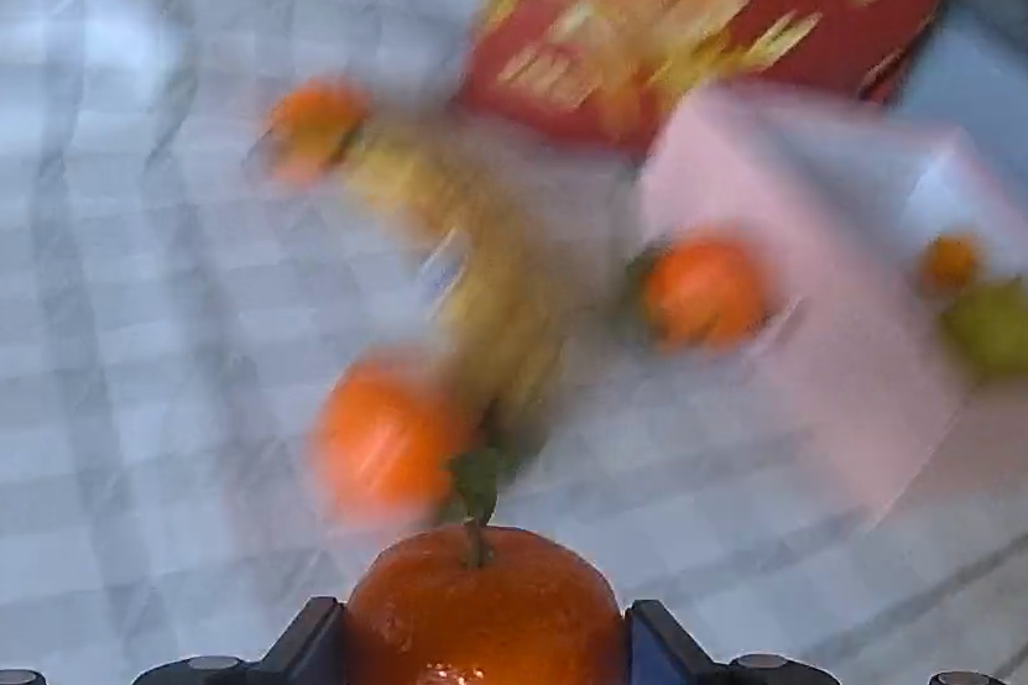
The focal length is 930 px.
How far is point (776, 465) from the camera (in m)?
0.325
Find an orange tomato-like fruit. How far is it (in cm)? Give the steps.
Position in the image: (390, 432)
Endpoints: (329, 497), (444, 389)
Size in pixels = sqrt((444 - 329)^2 + (497 - 389)^2) = 158 px
Physical size ≈ 4.4 cm
Distance from the camera = focal length * physical size / size in pixels = 930 * 4.4 / 158 = 25.9 cm
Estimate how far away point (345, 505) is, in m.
0.263
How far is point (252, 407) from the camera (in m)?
0.281
